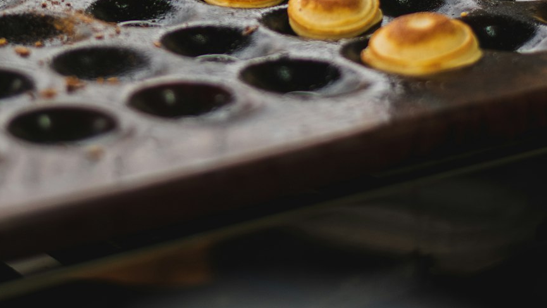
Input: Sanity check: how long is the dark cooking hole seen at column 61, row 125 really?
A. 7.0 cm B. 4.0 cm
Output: B
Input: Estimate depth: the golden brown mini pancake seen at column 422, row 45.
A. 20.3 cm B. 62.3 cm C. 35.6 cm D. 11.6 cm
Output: B
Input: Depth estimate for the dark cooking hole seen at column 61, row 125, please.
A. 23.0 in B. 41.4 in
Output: A
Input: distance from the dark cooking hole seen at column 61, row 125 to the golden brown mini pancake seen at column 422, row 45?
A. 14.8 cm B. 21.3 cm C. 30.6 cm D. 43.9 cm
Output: A
